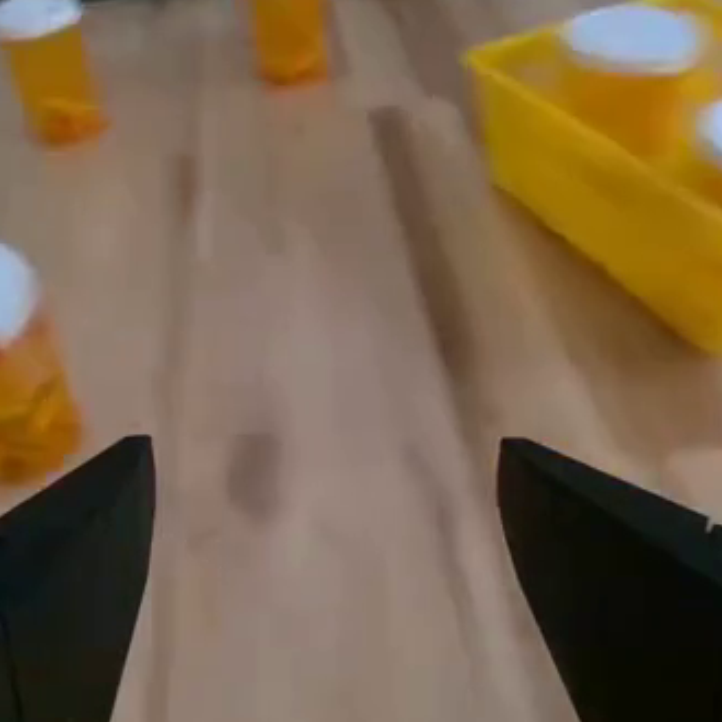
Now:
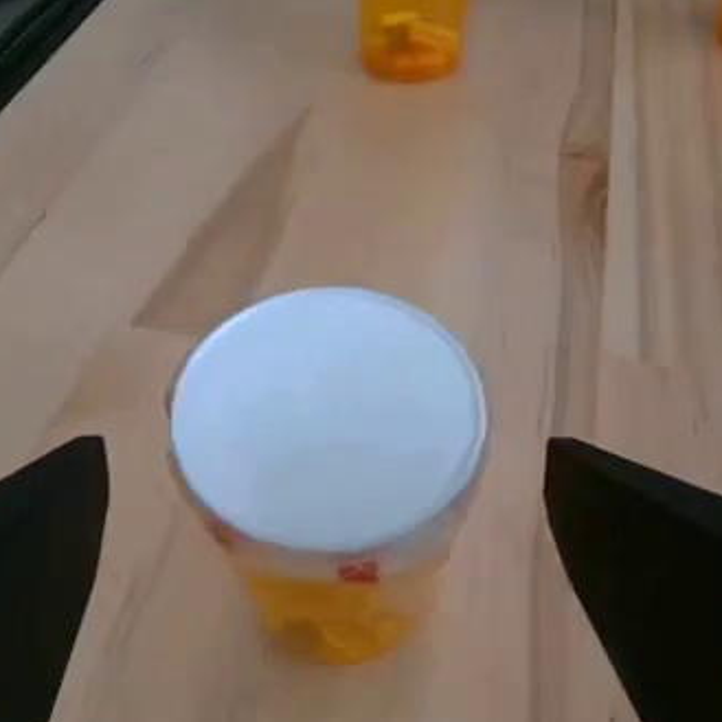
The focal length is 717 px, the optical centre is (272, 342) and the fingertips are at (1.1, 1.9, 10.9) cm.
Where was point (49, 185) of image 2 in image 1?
out of view
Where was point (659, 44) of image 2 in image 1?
[231, 91]
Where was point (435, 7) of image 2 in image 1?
[72, 90]
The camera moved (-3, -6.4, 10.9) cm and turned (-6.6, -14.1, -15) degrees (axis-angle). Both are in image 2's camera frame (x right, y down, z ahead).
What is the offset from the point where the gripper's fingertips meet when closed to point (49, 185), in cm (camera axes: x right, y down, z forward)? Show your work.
In image 1: out of view, so can't triangulate
Depth by eye: about 25.4 cm
Right of the camera = (x - centre x) * depth / focal length = (49 - 272) * 25.4 / 717 = -7.9 cm
Down from the camera = (y - centre y) * depth / focal length = (185 - 342) * 25.4 / 717 = -5.6 cm
Offset = (right, down, depth) - fingertips = (-7.9, -5.6, 25.4) - (1.1, 1.9, 10.9) = (-9.0, -7.5, 14.5) cm
Between the fingers? no
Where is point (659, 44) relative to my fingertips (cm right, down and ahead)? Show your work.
In image 1: (231, 91)
Lens distortion: small
With the camera's turn undone = (231, 91) rotated by (6.6, 14.1, 15) degrees = (494, 7)
Shift in x = 494 - 659 = -165 px
Pixels from centre = 494 - 272 = 222 px
Depth = (focal length * move right - pixels from centre * move ahead) / shift = (717 * (-3) - 222 * 10.9) / (-165) = (-2151 - 2419.8) / (-165) = -4570.8 / (-165) = 27.7 cm
Right of the camera: about 15.1 cm
Down from the camera: about -11.6 cm
Offset = (right, down, depth) - fingertips = (15.1, -11.6, 27.7) - (1.1, 1.9, 10.9) = (14.0, -13.5, 16.8) cm
Between the fingers? no
